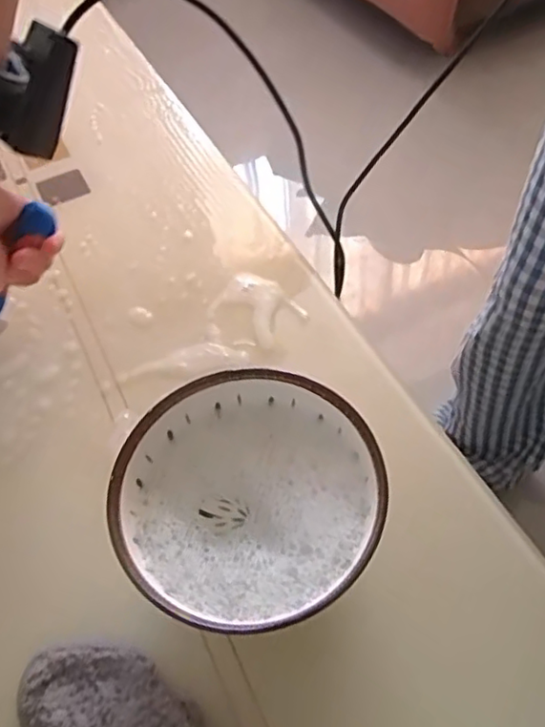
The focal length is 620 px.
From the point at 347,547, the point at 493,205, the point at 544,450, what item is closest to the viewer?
the point at 347,547

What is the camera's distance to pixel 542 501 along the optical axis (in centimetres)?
84.8

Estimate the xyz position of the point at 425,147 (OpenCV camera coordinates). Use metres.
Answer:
(0.372, -0.526, 1.498)

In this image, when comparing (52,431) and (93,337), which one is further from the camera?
(93,337)

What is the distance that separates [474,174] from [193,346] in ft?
4.100

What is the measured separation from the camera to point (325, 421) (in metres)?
0.326

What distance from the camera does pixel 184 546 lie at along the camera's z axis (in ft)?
0.968

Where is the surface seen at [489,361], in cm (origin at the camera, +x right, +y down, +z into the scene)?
(19.5, -0.2, 55.9)

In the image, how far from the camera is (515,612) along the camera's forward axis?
0.321 meters

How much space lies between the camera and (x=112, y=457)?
0.378 metres

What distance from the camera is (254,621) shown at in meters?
0.267

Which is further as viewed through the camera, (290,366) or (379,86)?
(379,86)

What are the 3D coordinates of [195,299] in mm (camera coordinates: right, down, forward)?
(-57, -48, 459)

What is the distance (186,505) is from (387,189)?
1.371m

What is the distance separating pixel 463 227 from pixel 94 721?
1415 millimetres

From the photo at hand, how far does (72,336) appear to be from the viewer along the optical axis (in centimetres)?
44.2

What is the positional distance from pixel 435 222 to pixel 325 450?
131.1 centimetres

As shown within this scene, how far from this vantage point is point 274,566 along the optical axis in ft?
0.934

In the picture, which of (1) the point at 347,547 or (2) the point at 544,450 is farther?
(2) the point at 544,450

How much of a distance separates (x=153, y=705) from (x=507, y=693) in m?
0.172

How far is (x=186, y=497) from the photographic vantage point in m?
0.314

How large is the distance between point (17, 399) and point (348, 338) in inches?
8.89

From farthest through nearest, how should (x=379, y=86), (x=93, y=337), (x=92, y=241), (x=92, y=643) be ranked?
1. (x=379, y=86)
2. (x=92, y=241)
3. (x=93, y=337)
4. (x=92, y=643)
